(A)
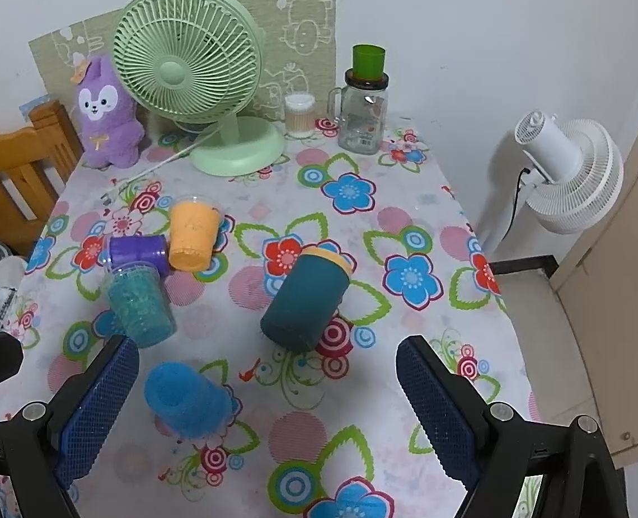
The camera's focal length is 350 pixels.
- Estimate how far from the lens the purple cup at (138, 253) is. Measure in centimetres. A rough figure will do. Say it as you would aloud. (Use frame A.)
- Thirty-seven centimetres.
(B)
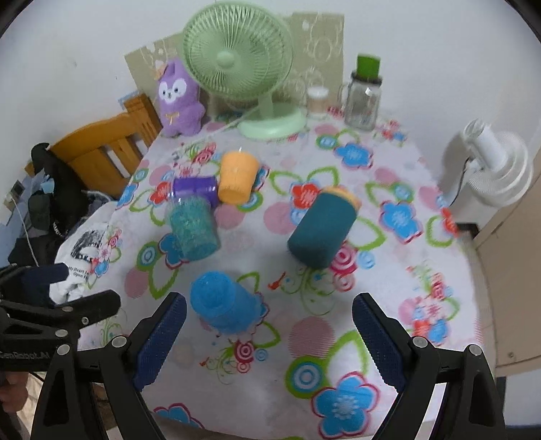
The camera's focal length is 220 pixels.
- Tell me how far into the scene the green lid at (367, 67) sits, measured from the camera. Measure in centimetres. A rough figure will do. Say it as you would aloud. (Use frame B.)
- Thirty-six centimetres.
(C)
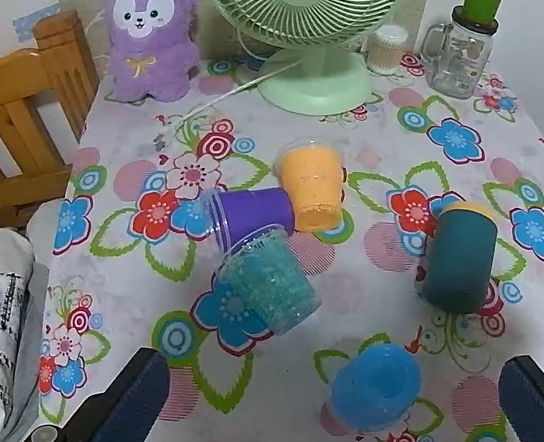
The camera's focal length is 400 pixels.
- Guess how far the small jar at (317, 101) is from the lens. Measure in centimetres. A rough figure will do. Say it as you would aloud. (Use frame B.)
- Forty-nine centimetres.
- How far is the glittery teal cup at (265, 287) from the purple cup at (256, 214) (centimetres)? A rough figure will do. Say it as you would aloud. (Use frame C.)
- Seven centimetres.
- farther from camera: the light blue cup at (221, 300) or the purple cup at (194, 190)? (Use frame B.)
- The purple cup.
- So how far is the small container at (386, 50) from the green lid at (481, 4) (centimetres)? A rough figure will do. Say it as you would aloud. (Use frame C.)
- Seventeen centimetres.
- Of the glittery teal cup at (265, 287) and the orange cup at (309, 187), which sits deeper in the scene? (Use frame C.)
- The orange cup.
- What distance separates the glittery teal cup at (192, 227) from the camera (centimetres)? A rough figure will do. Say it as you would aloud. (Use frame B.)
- Thirty centimetres.
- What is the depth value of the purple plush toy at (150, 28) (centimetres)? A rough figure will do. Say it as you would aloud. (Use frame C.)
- Forty-eight centimetres.
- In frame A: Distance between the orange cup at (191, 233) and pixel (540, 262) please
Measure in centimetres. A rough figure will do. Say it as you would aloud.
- One hundred forty-eight centimetres.
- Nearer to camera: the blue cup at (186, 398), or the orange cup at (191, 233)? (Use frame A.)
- The blue cup.
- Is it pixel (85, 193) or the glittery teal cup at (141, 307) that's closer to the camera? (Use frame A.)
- The glittery teal cup at (141, 307).
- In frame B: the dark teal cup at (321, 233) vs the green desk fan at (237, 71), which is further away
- The green desk fan.
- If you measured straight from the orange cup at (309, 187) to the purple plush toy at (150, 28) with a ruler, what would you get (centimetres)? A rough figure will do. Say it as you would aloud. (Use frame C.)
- Thirty-two centimetres.
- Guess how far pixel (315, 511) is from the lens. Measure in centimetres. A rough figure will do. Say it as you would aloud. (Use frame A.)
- Twenty-seven centimetres.
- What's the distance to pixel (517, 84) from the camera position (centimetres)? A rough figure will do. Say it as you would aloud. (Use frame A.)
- Sixty-four centimetres.
